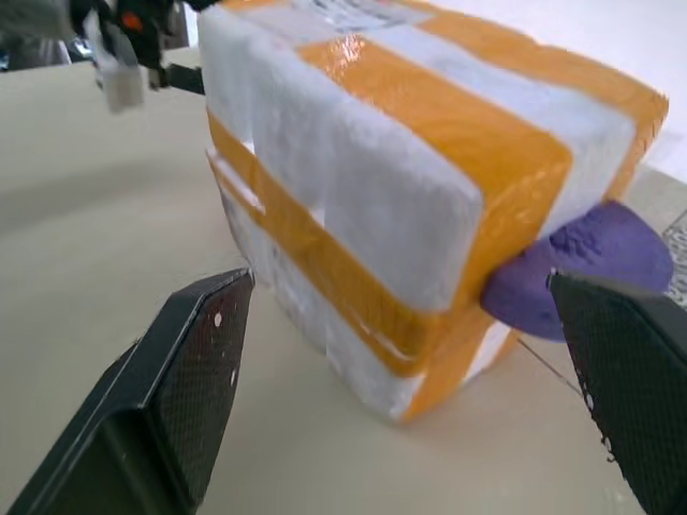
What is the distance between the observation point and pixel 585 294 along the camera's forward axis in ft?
0.284

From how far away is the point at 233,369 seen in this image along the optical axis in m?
0.087

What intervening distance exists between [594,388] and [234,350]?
0.236 feet

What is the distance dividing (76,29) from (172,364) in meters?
0.342

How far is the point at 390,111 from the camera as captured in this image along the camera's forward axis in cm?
14.6

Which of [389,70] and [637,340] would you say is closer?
[637,340]

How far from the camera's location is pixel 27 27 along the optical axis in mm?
299

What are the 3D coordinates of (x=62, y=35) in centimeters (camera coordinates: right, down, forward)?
(-20.0, -16.1, 30.4)

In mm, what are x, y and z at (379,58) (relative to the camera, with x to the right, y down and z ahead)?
(17, -84, 179)

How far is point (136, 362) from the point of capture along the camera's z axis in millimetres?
63

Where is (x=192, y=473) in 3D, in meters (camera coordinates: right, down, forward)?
(-0.023, 0.035, 0.067)

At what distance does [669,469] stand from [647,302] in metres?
0.026

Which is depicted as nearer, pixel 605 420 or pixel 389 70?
pixel 605 420

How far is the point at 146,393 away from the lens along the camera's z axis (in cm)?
5.8

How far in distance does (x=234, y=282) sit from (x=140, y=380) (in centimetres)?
3.2

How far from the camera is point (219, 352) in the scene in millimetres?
79

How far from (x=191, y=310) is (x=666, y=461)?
0.258 feet

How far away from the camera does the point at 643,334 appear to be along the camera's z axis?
0.068 m

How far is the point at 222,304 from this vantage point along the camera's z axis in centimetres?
8.2
